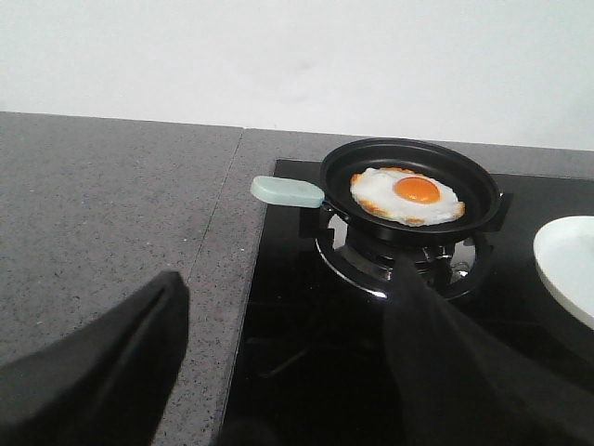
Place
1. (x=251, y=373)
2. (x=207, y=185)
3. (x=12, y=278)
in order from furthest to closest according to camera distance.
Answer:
(x=207, y=185) → (x=12, y=278) → (x=251, y=373)

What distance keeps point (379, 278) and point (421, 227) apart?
8.0 cm

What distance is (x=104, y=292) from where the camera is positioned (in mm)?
418

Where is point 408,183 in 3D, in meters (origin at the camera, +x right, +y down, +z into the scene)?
(0.107, -0.018, 0.439)

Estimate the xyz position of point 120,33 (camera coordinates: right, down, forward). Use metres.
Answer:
(-0.250, -0.236, 0.645)

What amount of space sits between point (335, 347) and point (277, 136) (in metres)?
0.397

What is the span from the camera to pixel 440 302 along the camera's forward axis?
0.099 m

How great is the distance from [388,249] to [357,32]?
0.339m

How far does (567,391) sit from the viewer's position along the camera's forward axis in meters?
0.070

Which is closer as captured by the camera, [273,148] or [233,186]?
[233,186]

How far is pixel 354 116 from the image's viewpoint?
69.6 centimetres

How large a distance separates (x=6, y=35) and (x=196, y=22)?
27.9 centimetres

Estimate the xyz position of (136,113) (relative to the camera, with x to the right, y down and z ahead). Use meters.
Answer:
(-0.252, -0.138, 0.716)

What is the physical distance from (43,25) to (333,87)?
0.419m

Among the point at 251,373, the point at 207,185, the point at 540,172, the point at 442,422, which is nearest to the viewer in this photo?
the point at 442,422

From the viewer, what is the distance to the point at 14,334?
1.233 ft

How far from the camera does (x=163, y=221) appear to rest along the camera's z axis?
1.666 feet

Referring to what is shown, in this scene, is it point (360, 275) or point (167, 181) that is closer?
point (360, 275)

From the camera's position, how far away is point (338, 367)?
356 mm

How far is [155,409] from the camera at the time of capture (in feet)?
0.315

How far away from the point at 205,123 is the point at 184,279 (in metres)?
0.346

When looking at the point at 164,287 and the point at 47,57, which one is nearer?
the point at 164,287

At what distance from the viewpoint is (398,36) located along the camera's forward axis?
0.624 metres
